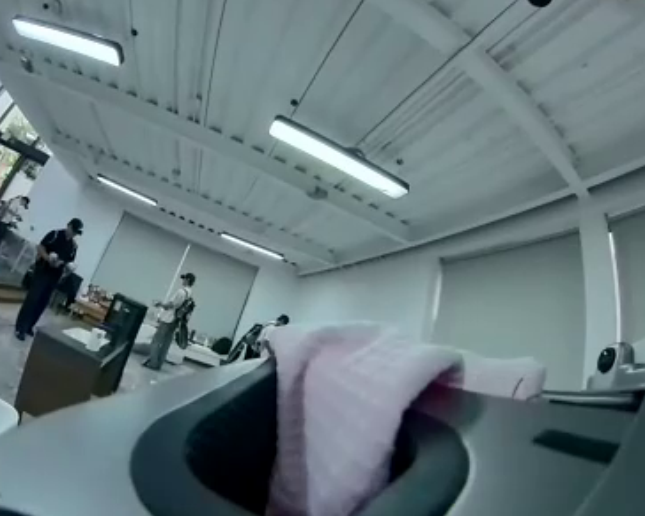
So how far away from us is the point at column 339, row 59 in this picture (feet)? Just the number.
4.7
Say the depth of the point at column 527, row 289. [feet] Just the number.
7.1
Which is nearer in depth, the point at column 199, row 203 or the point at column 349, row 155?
point at column 349, row 155
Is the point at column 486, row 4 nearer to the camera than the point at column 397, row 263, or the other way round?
point at column 486, row 4
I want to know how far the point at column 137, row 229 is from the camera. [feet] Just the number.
13.4
